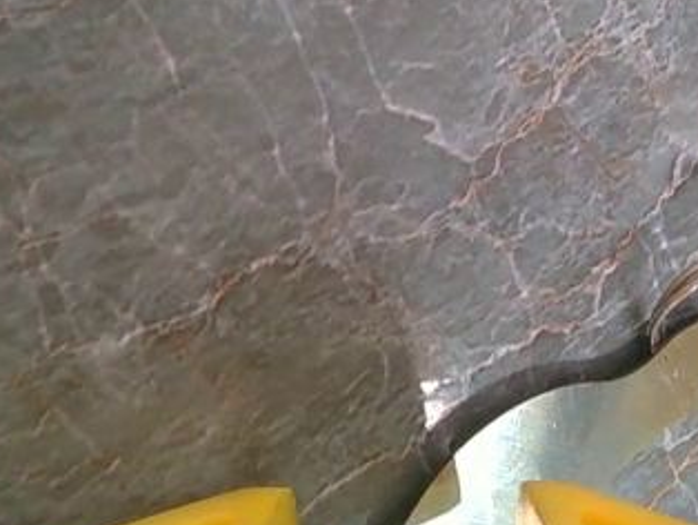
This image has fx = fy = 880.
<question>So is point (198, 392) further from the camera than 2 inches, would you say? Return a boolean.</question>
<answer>true</answer>
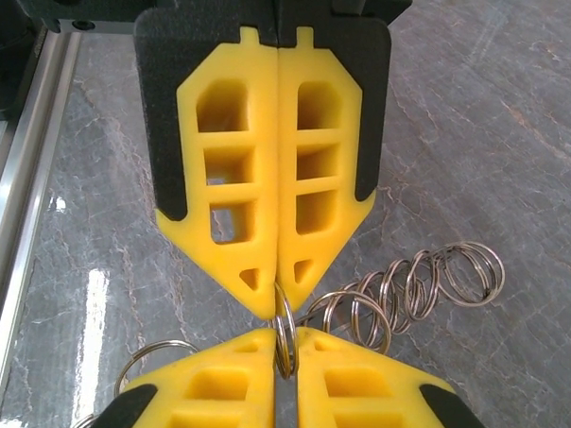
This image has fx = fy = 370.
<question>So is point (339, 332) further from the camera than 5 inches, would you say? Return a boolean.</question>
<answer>true</answer>
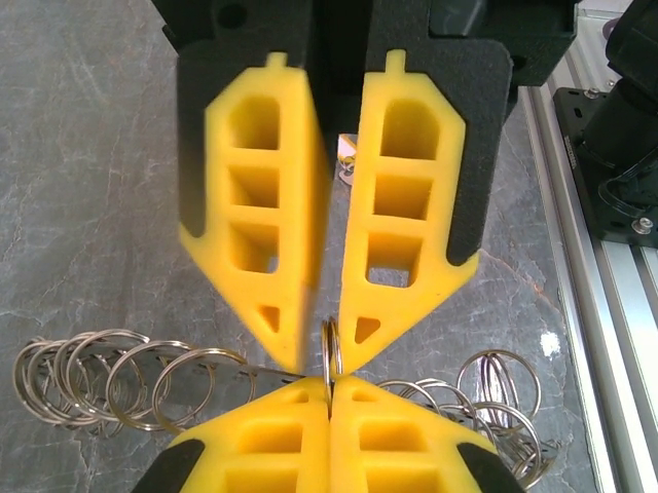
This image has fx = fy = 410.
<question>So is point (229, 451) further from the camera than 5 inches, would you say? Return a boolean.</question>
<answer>false</answer>
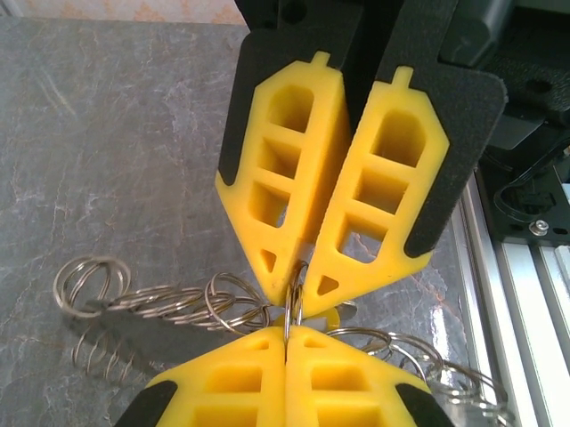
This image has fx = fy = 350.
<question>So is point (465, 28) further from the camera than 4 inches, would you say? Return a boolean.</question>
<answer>false</answer>
